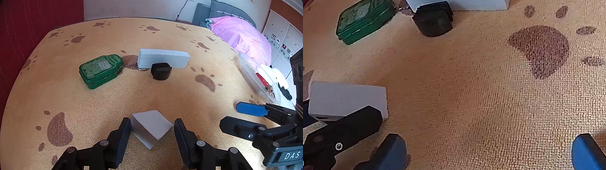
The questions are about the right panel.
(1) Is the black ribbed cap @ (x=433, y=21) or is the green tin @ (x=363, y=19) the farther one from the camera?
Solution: the green tin
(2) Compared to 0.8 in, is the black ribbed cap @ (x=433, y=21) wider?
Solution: yes
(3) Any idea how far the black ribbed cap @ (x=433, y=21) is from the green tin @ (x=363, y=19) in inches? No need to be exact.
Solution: 3 in
